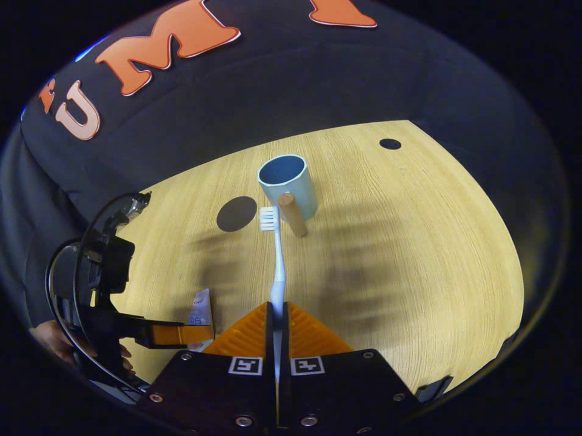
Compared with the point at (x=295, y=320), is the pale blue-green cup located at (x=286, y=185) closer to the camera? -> no
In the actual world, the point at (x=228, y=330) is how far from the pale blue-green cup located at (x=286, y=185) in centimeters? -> 21.0 cm
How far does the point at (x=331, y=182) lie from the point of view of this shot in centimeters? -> 36.9 cm
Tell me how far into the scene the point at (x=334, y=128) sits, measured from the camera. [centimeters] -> 49.8 cm
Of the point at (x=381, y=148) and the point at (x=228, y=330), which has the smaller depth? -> the point at (x=228, y=330)
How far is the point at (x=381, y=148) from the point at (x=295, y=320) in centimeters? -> 43.7 cm
